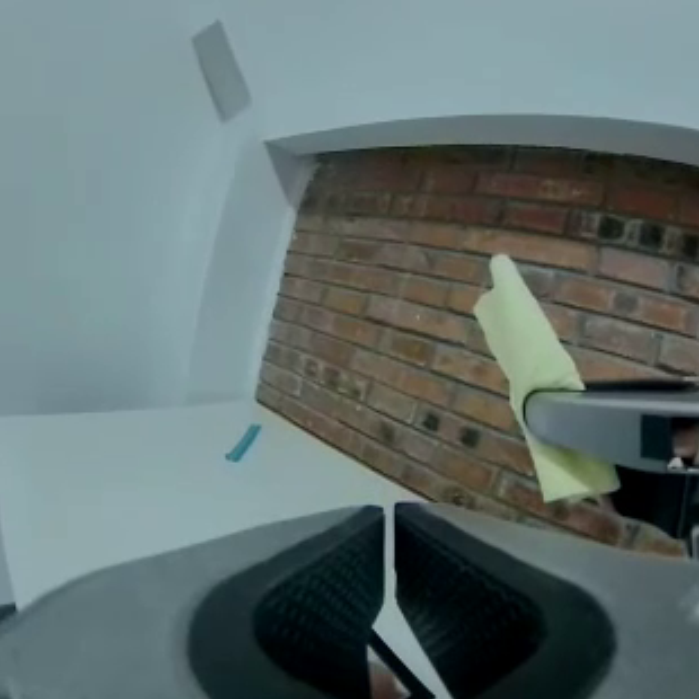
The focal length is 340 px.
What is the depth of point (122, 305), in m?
0.62
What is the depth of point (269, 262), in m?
0.84
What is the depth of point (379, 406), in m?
0.69
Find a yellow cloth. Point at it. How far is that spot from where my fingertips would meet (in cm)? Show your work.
Where the fingertips would meet: pixel (413, 502), depth ≈ 11.0 cm
Yellow cloth: pixel (519, 334), depth ≈ 18.4 cm
Forward = object depth - fingertip depth = 18.4 - 11.0 = 7.4 cm
Right of the fingertips ≈ 6.5 cm
Down from the fingertips ≈ -5.9 cm
Total distance = √(forward² + right² + down²) = √(7.4² + 6.5² + (-5.9)²) = 11.5 cm
